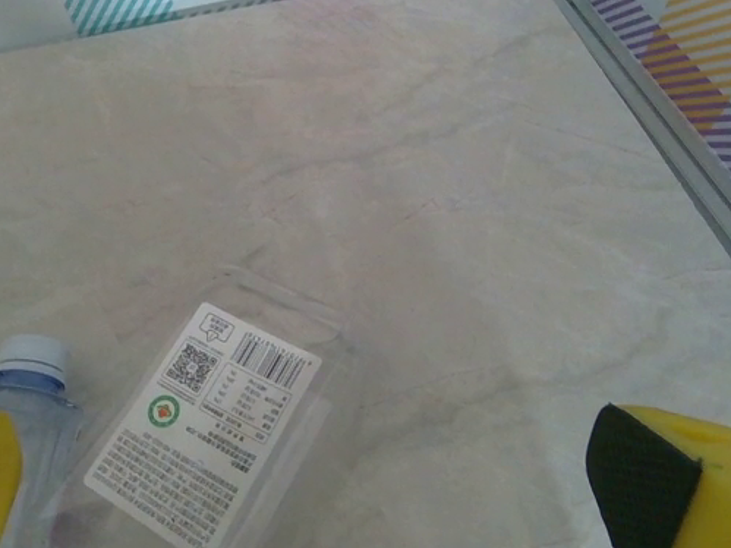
For the white printed label to get to the white cap at (43, 355), it must be dragged across the image to the left.
Sliding the white cap at (43, 355) over to the white printed label would move it in the image in this vertical direction: down.
